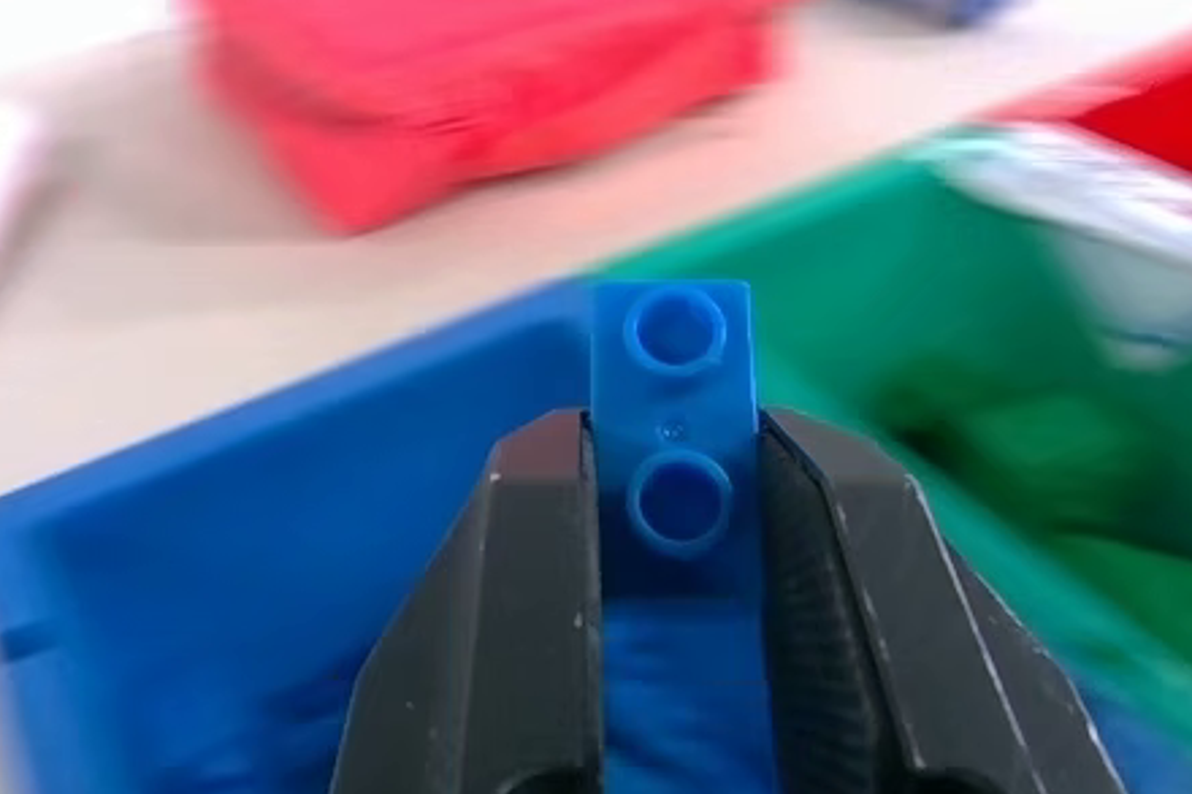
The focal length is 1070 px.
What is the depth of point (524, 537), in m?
0.071
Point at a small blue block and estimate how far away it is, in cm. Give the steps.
Position in the image: (673, 356)
Endpoints: (672, 282), (677, 593)
Apparent span = sqrt((677 - 672)^2 + (593 - 282)^2) = 311 px
True span: about 2.6 cm
Depth = focal length * true span / apparent span = 1070 * 2.6 / 311 = 8.9 cm
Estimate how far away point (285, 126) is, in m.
0.426
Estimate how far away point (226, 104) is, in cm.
50.5
